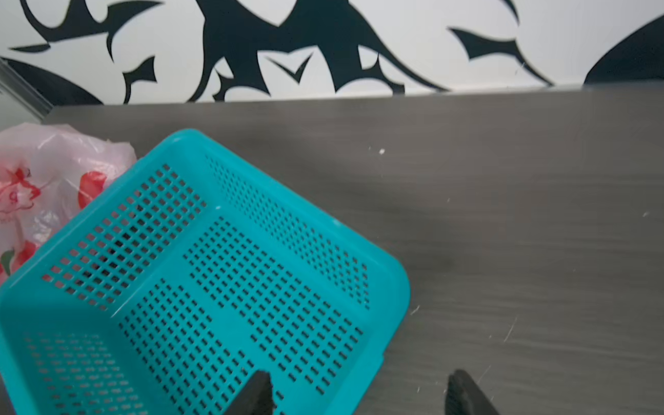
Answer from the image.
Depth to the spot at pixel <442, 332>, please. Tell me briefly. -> Somewhere near 34.0 cm.
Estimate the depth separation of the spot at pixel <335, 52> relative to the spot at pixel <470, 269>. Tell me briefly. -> 16.6 cm.
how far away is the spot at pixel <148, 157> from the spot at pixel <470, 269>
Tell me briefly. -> Just about 38.5 cm.
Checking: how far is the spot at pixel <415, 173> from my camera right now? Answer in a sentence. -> It's about 45.3 cm away.
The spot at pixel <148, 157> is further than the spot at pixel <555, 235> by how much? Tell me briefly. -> 6.7 cm, approximately.
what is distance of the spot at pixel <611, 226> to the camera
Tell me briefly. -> 34.4 cm.
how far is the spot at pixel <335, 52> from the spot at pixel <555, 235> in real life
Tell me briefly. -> ~39.0 cm
